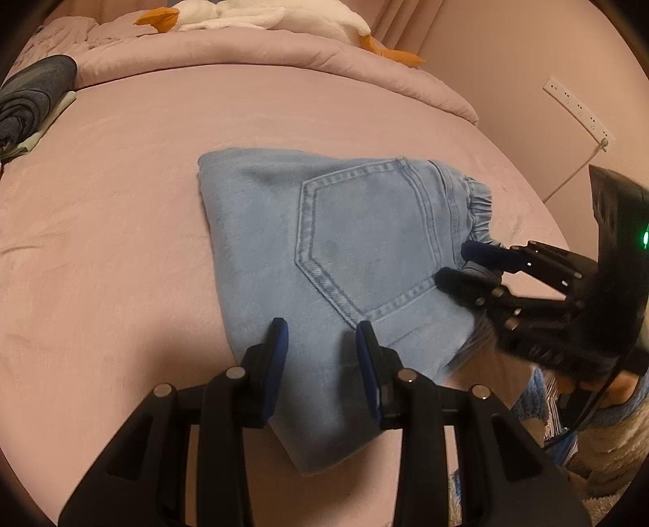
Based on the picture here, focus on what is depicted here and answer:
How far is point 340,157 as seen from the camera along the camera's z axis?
0.729ft

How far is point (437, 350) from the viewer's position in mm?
123

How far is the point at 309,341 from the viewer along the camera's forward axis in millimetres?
109

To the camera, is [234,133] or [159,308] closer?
[159,308]

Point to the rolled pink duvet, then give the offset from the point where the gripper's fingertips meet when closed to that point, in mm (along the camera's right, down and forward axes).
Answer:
(283, 56), offset (-85, -440, 225)

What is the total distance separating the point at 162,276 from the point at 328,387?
101 mm

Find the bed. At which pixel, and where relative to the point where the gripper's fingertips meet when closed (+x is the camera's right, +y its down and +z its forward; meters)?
(121, 202), offset (-0.142, -0.077, -0.007)

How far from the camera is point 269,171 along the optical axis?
0.133m

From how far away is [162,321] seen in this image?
10.0 centimetres

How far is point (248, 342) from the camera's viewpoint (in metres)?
0.105

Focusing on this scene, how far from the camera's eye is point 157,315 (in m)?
0.101

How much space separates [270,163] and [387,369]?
123 millimetres

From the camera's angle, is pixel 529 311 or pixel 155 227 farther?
pixel 155 227

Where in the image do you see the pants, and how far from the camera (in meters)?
[324, 251], 0.127 meters

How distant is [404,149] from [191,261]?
277mm

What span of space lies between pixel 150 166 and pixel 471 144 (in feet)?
2.006

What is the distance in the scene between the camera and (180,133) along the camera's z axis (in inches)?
7.05

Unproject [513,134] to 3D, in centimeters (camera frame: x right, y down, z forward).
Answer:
(86.0, -59.4, 78.6)

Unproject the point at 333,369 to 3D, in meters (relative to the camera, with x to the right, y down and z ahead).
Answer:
(0.003, 0.048, 0.105)

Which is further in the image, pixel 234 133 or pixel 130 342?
pixel 234 133
